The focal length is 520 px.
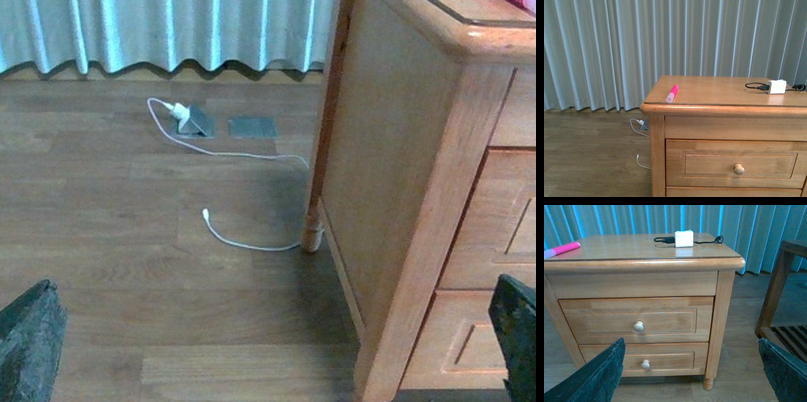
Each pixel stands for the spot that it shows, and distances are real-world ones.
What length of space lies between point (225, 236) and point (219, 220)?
0.165 feet

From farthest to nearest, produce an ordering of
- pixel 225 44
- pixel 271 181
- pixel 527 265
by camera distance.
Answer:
1. pixel 225 44
2. pixel 271 181
3. pixel 527 265

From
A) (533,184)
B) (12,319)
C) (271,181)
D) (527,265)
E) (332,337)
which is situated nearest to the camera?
(12,319)

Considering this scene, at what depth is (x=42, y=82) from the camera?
1.56 meters

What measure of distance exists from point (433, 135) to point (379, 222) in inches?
6.66

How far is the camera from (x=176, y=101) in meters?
1.53

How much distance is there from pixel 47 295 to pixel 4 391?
1.9cm

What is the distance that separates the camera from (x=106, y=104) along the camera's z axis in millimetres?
1472

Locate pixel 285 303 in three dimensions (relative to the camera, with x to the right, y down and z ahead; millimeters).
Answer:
(27, 169, 869)

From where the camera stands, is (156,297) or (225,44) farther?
(225,44)

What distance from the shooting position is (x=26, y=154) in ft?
3.94

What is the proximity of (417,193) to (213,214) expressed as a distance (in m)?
0.65

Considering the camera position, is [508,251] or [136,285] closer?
[508,251]

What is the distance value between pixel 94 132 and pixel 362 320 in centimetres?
93.9

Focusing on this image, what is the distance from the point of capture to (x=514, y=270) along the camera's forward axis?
1.654 feet

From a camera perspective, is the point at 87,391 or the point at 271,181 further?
the point at 271,181

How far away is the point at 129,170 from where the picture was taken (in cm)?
117.8

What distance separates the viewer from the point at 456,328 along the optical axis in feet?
1.79

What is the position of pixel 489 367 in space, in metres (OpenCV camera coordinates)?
(0.241, 0.182, 0.591)

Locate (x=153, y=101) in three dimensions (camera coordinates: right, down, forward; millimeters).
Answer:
(-337, -293, 1503)

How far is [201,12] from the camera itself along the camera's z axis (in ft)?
5.22

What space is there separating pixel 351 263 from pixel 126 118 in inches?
36.45

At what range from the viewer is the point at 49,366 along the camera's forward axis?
3.68 inches
